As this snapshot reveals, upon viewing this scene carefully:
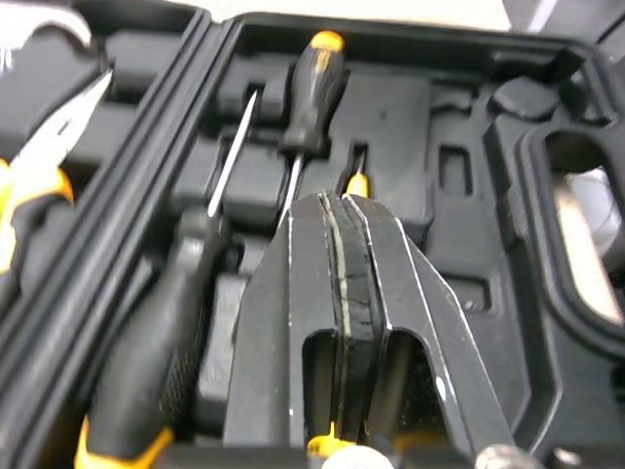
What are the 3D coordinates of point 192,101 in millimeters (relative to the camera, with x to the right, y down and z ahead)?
(-54, -60, 182)

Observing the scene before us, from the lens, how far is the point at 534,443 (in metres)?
0.104

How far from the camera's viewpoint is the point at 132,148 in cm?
16.1

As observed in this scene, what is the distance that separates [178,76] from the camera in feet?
0.625

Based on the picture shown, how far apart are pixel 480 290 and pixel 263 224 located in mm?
83

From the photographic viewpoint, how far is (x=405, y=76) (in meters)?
0.217

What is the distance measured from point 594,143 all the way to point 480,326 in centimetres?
9.5

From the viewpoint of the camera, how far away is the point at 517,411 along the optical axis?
0.113m

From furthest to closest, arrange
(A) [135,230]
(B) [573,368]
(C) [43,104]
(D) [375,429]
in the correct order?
(C) [43,104]
(A) [135,230]
(B) [573,368]
(D) [375,429]

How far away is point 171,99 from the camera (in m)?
0.184

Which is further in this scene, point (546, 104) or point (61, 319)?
point (546, 104)

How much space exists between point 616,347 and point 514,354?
27 millimetres

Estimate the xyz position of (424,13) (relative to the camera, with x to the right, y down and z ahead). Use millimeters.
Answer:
(76, -151, 273)

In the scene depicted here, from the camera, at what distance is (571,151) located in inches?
6.63

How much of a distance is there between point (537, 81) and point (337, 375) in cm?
21.1

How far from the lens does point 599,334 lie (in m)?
0.119

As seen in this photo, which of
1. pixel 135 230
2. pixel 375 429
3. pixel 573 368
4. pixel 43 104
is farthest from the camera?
pixel 43 104

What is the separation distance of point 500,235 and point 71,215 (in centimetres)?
15.9

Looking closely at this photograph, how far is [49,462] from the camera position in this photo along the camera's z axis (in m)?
0.102

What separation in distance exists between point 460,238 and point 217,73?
0.138 m

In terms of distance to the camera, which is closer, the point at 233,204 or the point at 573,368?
the point at 573,368

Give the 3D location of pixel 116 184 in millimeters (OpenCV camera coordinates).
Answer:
(-73, -19, 149)

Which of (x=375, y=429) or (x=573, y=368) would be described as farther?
(x=573, y=368)
